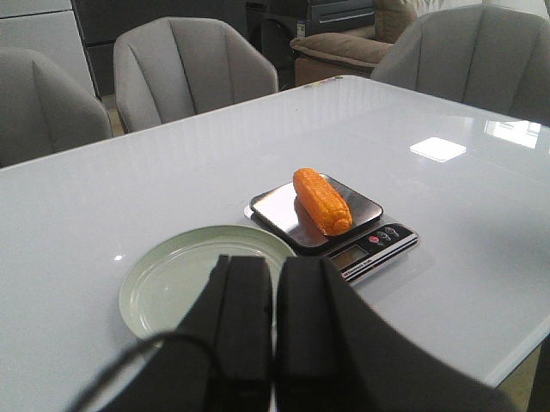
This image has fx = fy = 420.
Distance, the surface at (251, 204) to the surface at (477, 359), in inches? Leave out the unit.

12.3

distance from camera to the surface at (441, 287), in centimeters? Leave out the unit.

47.6

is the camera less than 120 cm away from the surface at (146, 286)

yes

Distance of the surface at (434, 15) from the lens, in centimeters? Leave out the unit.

112.3

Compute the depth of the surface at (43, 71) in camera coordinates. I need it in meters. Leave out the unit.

1.023

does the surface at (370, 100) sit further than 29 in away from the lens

yes

